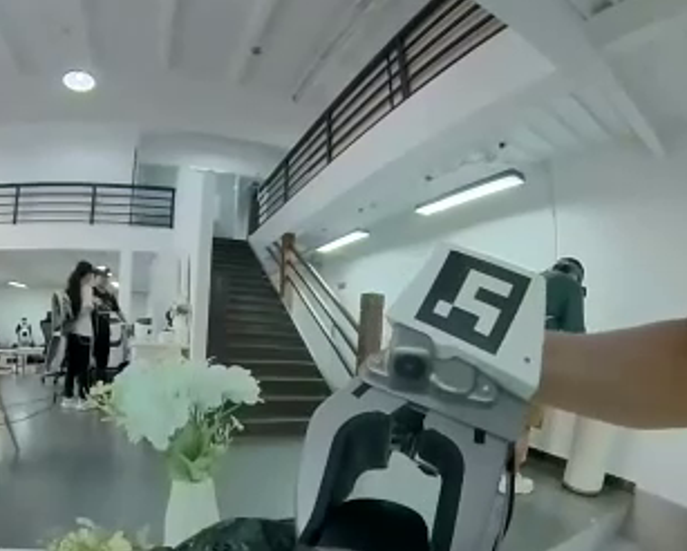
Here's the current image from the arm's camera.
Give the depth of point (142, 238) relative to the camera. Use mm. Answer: Approximately 5497 mm.
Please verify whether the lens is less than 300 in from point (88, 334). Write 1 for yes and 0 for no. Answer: 1
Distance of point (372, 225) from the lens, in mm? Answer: Depth: 5091 mm.
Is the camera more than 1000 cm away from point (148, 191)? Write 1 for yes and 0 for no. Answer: 0
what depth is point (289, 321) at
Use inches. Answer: I'd estimate 167.0 in.
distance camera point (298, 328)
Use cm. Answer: Roughly 423.0 cm.
